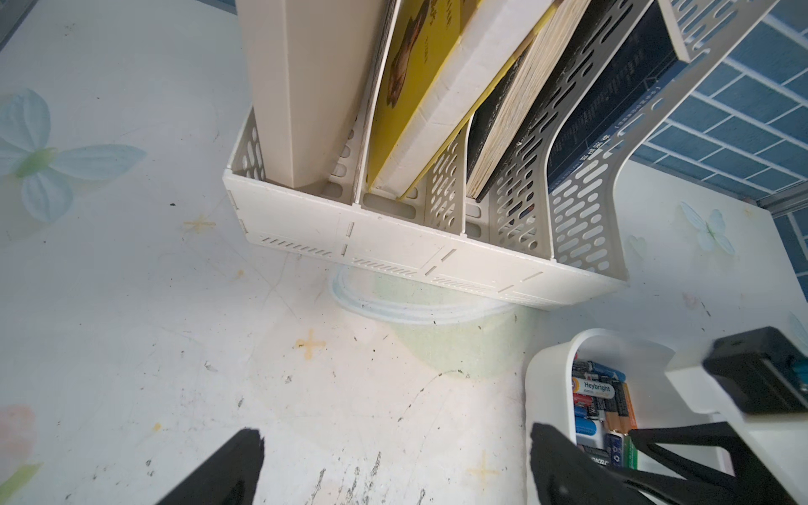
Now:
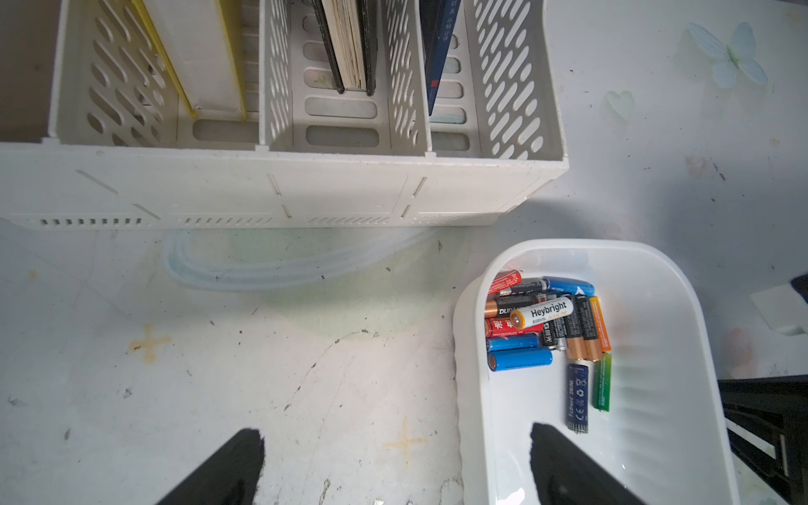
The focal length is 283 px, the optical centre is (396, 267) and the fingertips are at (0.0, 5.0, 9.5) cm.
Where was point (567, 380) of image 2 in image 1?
[605, 446]
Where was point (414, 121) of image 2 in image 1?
[532, 234]
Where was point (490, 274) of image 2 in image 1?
[574, 346]
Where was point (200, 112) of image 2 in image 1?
[373, 189]
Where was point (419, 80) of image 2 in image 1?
[545, 211]
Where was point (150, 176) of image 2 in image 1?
[386, 233]
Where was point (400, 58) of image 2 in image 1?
[512, 189]
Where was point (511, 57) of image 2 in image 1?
[582, 205]
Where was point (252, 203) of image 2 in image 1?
[416, 261]
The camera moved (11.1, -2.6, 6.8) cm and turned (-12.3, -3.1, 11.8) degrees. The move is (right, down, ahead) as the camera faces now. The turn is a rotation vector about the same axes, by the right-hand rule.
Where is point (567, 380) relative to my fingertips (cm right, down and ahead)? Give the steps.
Same point in image 1: (605, 446)
Lens distortion: small
Corrected for the turn = (605, 446) rotated by (12.3, 3.1, -11.8) degrees = (634, 332)
Shift in x = 634 - 567 = 67 px
Pixels from centre = 634 - 396 = 238 px
Depth = (focal length * move right - pixels from centre * move ahead) / shift = (283 * 11.1 - 238 * 6.8) / 67 = (3141.3 - 1618.4) / 67 = 1522.9 / 67 = 22.7 cm
Right of the camera ≈ 13.8 cm
Down from the camera ≈ 8.5 cm
Offset = (right, down, depth) - fingertips = (13.8, 8.5, 22.7) - (0.0, 5.0, 9.5) = (13.8, 3.5, 13.2) cm
Would the fingertips close on that exact spot? no
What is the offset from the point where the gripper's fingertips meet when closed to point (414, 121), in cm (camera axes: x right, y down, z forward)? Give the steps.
Same point in image 1: (532, 234)
Lens distortion: small
Corrected for the turn = (532, 234) rotated by (12.3, 3.1, -11.8) degrees = (543, 136)
Shift in x = 543 - 414 = 129 px
Pixels from centre = 543 - 396 = 147 px
Depth = (focal length * move right - pixels from centre * move ahead) / shift = (283 * 11.1 - 147 * 6.8) / 129 = (3141.3 - 999.6) / 129 = 2141.7 / 129 = 16.6 cm
Right of the camera ≈ 1.1 cm
Down from the camera ≈ -8.0 cm
Offset = (right, down, depth) - fingertips = (1.1, -8.0, 16.6) - (0.0, 5.0, 9.5) = (1.1, -13.0, 7.1) cm
Would the fingertips close on that exact spot? no
